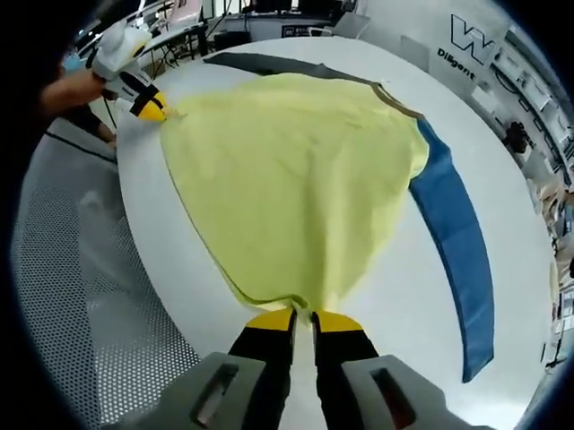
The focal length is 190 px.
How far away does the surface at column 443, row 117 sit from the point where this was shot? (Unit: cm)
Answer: Around 31.2cm.
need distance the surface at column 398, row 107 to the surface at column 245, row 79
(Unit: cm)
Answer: Just about 29.2cm.
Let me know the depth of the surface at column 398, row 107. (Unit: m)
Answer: I'd say 0.266m.
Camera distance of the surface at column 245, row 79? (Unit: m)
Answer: Depth: 0.270m.
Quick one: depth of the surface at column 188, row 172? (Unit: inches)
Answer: About 7.0in.
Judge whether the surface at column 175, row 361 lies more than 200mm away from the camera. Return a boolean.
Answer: False
